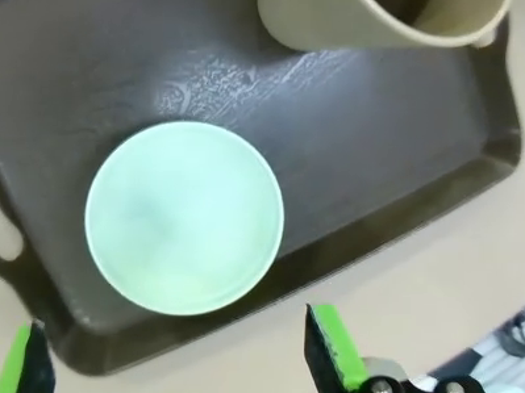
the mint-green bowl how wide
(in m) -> about 0.115 metres
